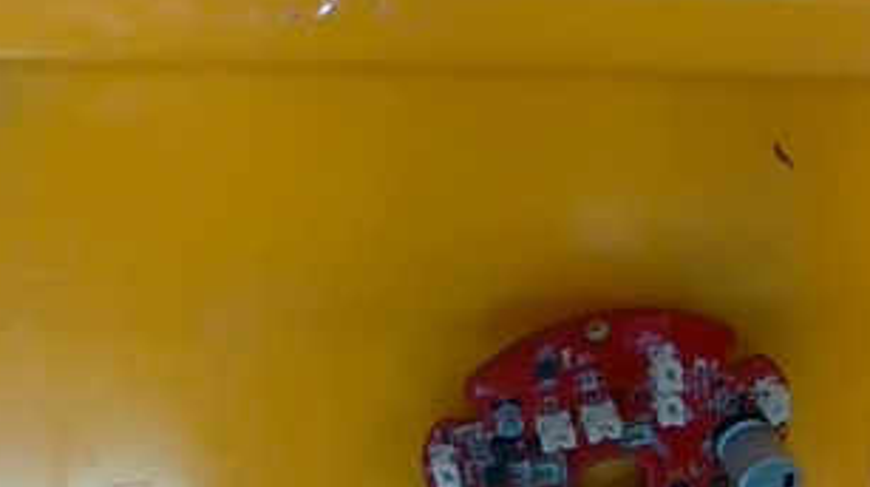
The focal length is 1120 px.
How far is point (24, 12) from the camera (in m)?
0.18
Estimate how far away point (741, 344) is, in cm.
27.8
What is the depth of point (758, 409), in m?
0.27
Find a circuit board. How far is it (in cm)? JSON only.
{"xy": [605, 434], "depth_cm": 26.3}
